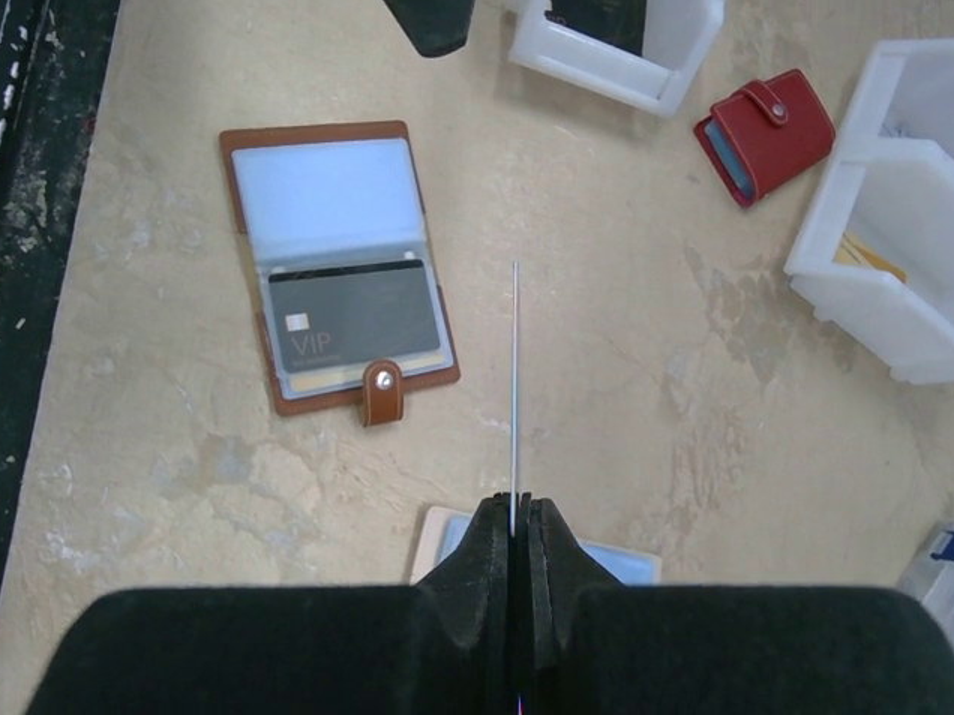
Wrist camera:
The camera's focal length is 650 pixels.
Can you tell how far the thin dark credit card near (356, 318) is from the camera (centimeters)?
Depth: 35.7 cm.
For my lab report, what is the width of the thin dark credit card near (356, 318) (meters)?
About 0.054 m across.
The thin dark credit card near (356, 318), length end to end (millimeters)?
85 mm end to end.
